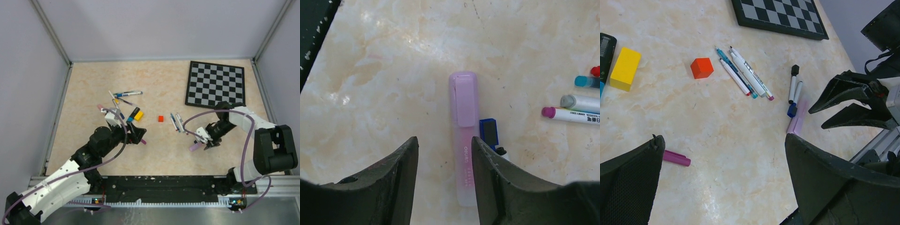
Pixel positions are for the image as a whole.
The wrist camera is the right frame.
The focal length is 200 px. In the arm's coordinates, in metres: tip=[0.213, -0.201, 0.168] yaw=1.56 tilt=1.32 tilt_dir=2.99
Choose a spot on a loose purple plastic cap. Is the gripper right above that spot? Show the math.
Loose purple plastic cap: pixel (677, 158)
Spot straight below the gripper: (670, 167)
Error right in the picture ≈ 0.005 m
Error up in the picture ≈ 0.011 m
Picture right, in the arm's axes = (cos(yaw), sin(yaw)) = (cos(1.56), sin(1.56)) = (0.011, 1.000)
Picture up, in the arm's axes = (-sin(yaw), cos(yaw)) = (-1.000, 0.011)
Move = error right × picture right + error up × picture up = 0.005 × (0.011, 1.000) + 0.011 × (-1.000, 0.011) = (-0.011, 0.005) m
Target = tip + move = (0.213, -0.201) + (-0.011, 0.005) = (0.202, -0.196) m
Distance to move = √((-0.011)² + 0.005²) = 0.012 m
Lined up (within 0.02 m)? 0.012 < 0.02, so yes
